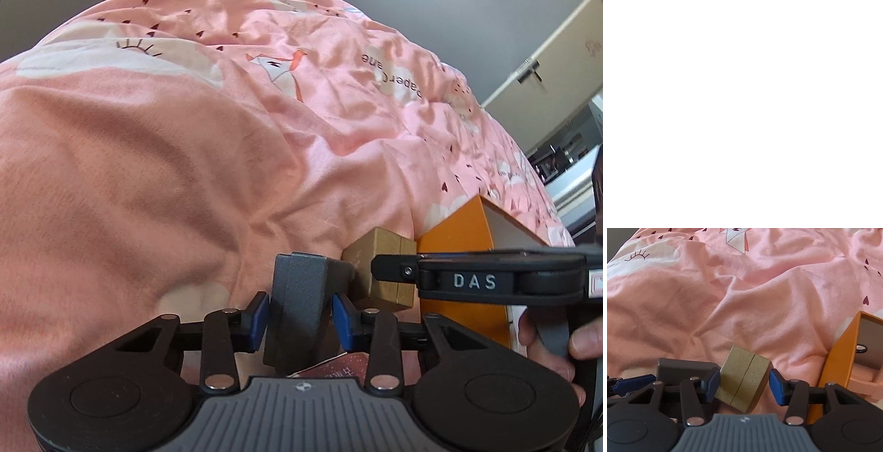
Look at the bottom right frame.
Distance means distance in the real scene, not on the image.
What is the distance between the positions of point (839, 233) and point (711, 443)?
442 mm

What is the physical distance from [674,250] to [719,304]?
15.0 cm

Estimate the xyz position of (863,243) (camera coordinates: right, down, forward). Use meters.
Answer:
(0.266, -0.211, 0.262)

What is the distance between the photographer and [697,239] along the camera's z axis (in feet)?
1.068

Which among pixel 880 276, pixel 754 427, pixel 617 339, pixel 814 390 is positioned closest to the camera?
pixel 754 427

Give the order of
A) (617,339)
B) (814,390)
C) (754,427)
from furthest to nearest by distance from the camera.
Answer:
(617,339) > (814,390) > (754,427)

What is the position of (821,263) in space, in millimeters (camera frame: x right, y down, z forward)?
(120, -117, 223)

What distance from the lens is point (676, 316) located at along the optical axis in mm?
232

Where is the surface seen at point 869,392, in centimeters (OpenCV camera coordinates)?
(16.2, 7.1, 16.8)

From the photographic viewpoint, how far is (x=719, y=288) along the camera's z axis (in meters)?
0.243

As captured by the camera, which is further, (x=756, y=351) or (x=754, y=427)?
(x=756, y=351)

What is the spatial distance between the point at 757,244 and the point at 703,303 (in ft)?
0.519

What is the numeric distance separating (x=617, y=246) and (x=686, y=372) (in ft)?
4.542

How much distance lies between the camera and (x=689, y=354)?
0.231m

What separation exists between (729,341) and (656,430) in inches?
6.71

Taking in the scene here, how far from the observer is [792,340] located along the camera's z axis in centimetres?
21.0

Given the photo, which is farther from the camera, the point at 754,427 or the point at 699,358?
the point at 699,358

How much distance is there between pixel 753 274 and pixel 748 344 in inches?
4.31

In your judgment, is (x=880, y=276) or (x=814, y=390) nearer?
(x=814, y=390)

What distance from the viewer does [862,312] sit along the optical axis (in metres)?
0.122

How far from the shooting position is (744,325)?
21.5 cm

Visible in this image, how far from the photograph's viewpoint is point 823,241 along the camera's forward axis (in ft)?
0.865

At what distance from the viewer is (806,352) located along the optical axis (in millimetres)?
210
